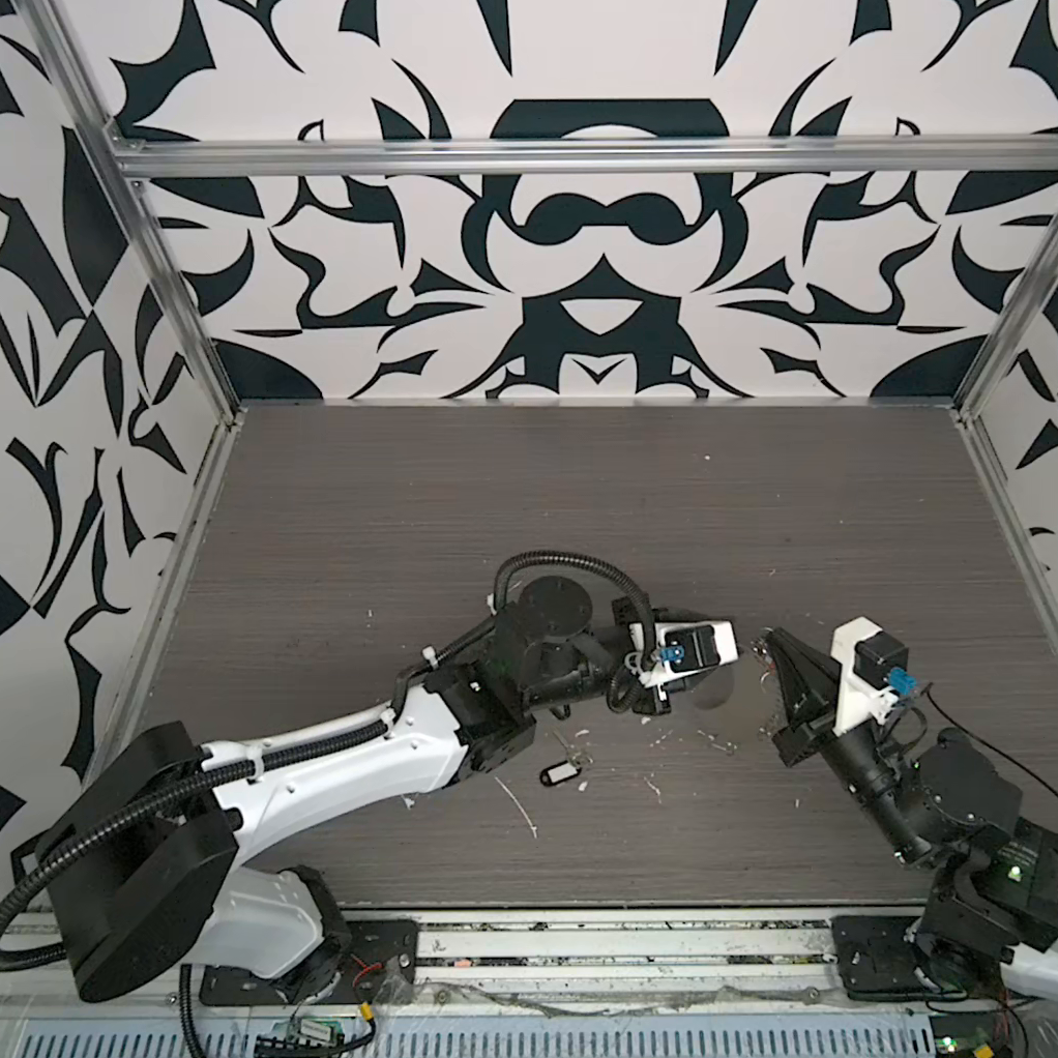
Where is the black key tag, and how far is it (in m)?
(552, 775), 0.870 m
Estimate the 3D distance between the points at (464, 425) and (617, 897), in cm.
72.0
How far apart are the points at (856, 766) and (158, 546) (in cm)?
94.7
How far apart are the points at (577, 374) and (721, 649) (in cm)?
72.8
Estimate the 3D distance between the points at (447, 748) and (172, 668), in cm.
57.4
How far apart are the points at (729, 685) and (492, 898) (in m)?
0.32
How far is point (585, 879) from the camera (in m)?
0.81
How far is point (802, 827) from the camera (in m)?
0.84
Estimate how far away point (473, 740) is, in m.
0.57
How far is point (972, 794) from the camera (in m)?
0.53
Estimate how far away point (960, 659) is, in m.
0.98
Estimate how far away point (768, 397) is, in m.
1.29
